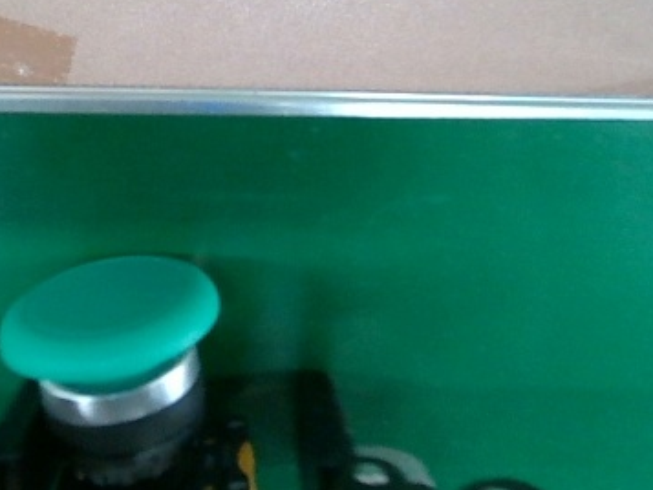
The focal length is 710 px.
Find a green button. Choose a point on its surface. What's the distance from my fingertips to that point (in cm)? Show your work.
Where the fingertips would meet: pixel (183, 410), depth: about 16.4 cm
Green button: pixel (101, 324), depth: about 12.0 cm
Forward = object depth - fingertip depth = 12.0 - 16.4 = -4.4 cm
Right of the fingertips: about -1.1 cm
Down from the fingertips: about -3.1 cm
Total distance = sqrt(forward^2 + right^2 + down^2) = sqrt((-4.4)^2 + (-1.1)^2 + (-3.1)^2) = 5.5 cm
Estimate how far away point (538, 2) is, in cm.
19.7
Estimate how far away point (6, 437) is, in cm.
12.8
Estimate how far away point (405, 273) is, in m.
0.139
